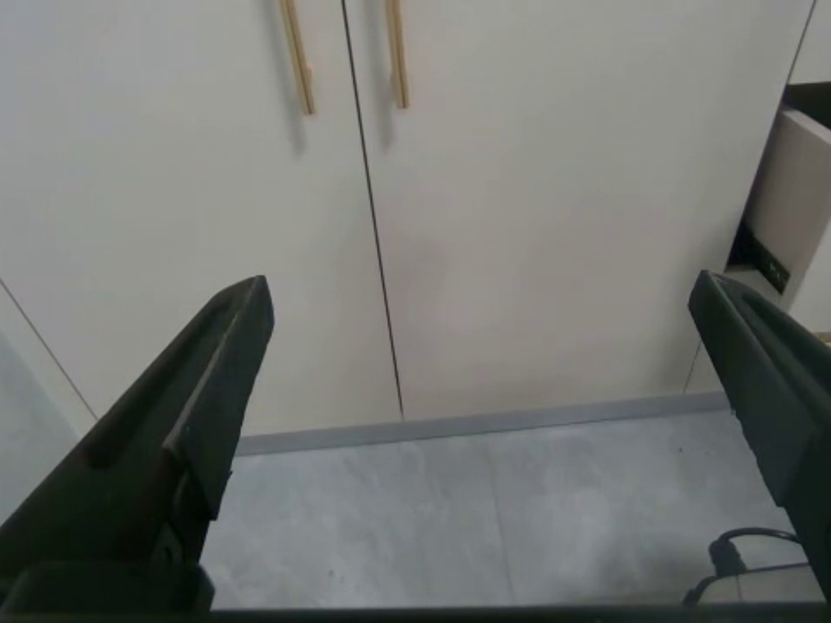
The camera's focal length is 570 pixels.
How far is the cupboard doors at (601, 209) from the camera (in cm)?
61.8
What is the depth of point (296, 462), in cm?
87.1
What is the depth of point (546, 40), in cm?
48.9
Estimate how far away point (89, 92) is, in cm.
47.9
